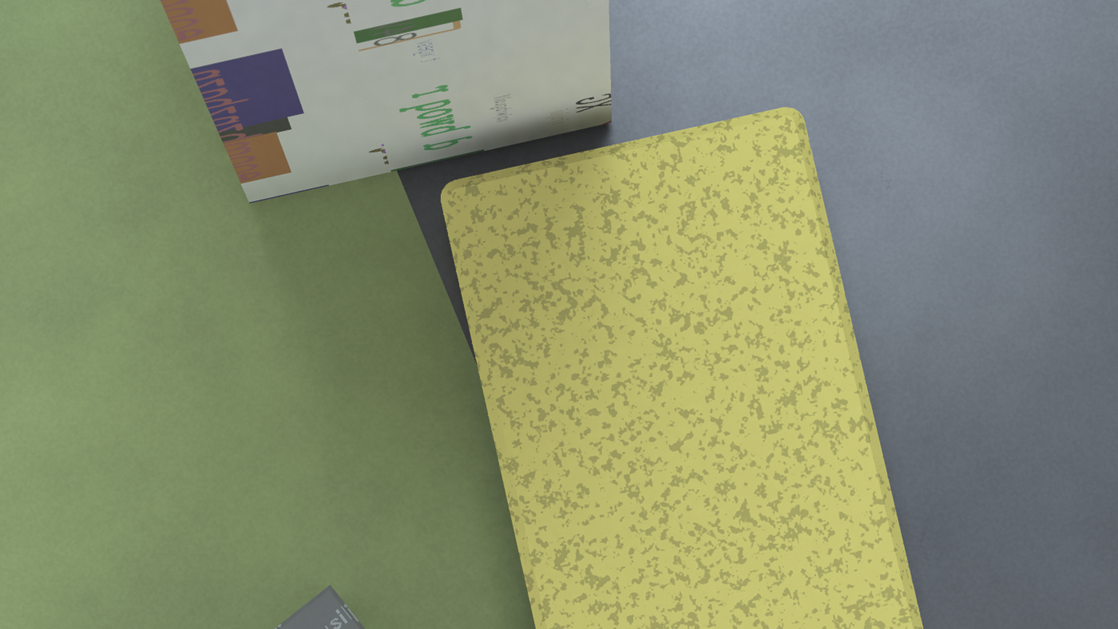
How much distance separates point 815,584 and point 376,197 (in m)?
0.12

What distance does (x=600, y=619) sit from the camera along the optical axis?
3.071 feet

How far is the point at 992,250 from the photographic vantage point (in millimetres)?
971

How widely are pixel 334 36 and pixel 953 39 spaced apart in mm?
175

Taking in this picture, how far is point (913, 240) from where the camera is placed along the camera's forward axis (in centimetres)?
97.2

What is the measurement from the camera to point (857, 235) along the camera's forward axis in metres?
0.97

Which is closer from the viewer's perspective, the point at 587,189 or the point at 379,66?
the point at 379,66

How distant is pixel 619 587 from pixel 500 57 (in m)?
0.11

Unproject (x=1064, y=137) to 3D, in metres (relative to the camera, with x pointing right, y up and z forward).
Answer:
(0.097, 0.034, 0.974)

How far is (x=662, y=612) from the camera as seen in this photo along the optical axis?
36.85 inches

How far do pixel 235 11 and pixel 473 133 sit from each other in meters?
0.15

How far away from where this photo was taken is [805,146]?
0.95 m

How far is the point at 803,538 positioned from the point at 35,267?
15.7 centimetres

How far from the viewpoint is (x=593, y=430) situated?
941 mm

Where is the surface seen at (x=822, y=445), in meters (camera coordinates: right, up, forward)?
(0.049, -0.024, 0.940)

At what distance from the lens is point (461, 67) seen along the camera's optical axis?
89.2cm

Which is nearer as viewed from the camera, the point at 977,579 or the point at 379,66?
the point at 379,66

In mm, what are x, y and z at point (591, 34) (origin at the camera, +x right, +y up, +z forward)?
(6, 49, 889)

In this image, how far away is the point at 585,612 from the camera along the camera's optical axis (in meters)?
0.94

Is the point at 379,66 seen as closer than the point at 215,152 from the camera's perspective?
Yes
